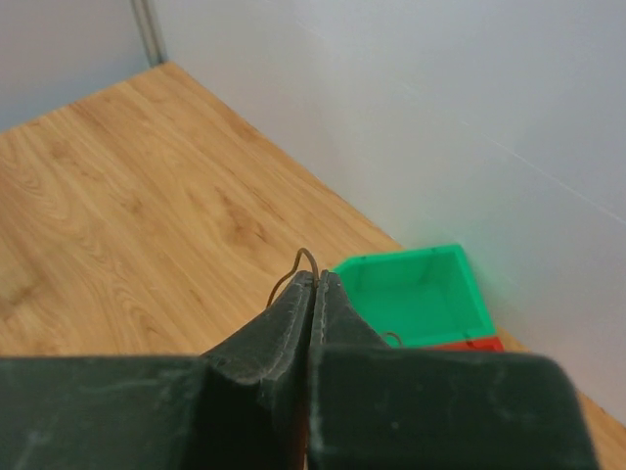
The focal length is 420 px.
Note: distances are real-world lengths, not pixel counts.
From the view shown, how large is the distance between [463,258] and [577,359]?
0.170 meters

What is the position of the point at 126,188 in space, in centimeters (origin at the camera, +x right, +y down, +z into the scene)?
(-28.4, -7.1, 65.0)

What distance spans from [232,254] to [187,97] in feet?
1.177

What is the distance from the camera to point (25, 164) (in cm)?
67.0

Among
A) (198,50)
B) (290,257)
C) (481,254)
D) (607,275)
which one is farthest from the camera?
(198,50)

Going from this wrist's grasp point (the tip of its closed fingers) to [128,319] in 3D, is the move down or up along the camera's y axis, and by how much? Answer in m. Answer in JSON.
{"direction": "down", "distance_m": 0.088}

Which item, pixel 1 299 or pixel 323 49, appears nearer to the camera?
pixel 323 49

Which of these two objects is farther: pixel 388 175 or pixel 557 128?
pixel 388 175

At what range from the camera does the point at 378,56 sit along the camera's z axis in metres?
0.441

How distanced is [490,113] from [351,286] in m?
0.263

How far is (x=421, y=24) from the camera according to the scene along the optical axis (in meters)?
0.383

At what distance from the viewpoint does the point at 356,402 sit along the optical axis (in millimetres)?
32

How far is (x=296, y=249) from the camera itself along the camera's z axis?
59.6cm

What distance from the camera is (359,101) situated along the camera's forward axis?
503 millimetres

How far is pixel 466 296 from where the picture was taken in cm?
48.8

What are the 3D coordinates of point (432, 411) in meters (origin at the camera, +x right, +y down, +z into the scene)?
(0.009, 0.013, 0.031)

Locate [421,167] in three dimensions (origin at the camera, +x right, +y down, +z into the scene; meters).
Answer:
(0.127, -0.079, 0.488)

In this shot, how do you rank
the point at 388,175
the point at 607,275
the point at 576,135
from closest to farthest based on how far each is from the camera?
the point at 576,135, the point at 607,275, the point at 388,175

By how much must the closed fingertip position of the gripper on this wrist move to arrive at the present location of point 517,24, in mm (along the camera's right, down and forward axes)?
(161, -182, 170)

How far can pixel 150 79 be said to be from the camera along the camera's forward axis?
2.637ft

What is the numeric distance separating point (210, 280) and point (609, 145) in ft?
1.514

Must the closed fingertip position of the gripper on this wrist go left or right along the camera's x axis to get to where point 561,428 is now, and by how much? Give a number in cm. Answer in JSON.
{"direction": "right", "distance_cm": 1.9}

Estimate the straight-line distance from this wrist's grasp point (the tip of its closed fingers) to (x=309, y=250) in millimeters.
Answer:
446

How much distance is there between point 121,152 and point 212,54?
22.1 cm

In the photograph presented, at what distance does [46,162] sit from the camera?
26.59 inches

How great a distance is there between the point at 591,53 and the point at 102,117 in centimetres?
72.5

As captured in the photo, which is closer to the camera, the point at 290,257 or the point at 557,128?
the point at 557,128
